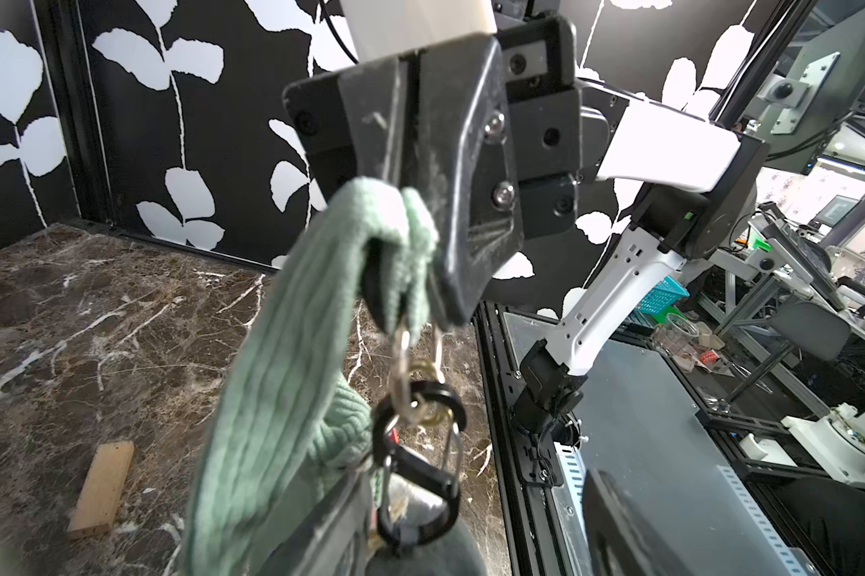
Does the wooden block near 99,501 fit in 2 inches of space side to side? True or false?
true

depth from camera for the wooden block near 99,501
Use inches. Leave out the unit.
11.8

